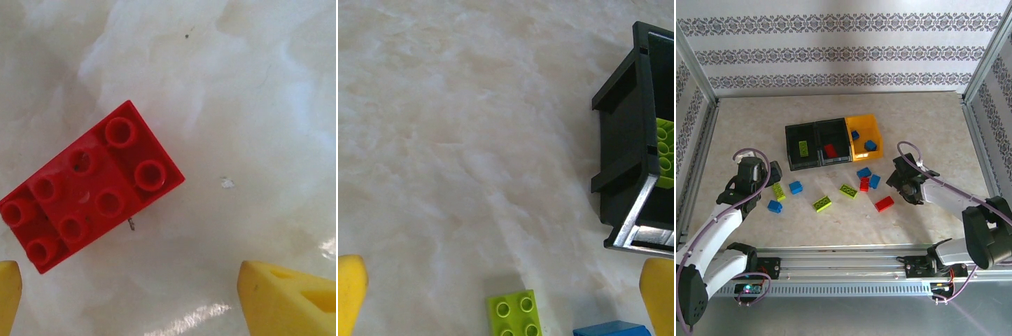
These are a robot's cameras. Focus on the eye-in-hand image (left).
Is the red lego at (89,192) positioned less than 2cm from the arm's fingertips? (Y/N) N
